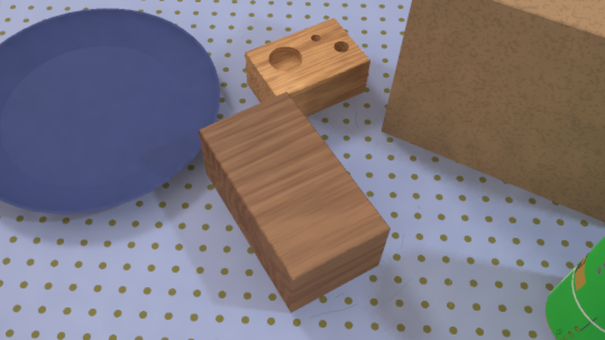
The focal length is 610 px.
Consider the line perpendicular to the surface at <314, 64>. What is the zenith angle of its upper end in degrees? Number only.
0
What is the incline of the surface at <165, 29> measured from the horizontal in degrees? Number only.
32
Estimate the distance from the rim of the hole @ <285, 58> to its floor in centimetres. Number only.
1
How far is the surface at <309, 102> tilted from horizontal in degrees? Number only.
90
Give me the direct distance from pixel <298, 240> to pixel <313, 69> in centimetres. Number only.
15
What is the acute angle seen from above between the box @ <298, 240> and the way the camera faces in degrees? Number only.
34
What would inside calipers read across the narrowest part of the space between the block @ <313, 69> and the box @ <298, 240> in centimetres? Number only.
1
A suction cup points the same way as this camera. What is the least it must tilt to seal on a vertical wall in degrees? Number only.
56
